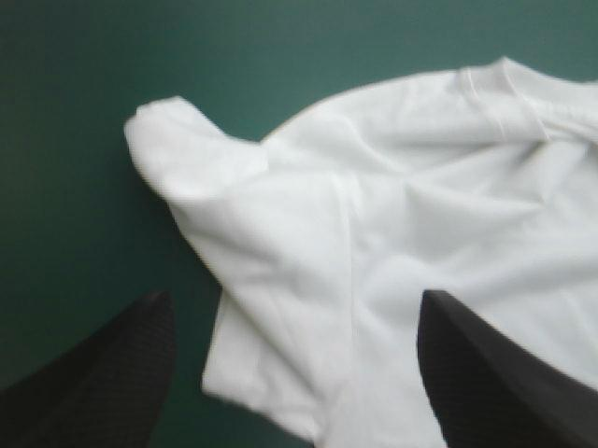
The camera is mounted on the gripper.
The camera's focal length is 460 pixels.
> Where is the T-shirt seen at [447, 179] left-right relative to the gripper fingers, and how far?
8.8 centimeters to the right
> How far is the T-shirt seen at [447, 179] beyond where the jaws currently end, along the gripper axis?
15.4 centimeters
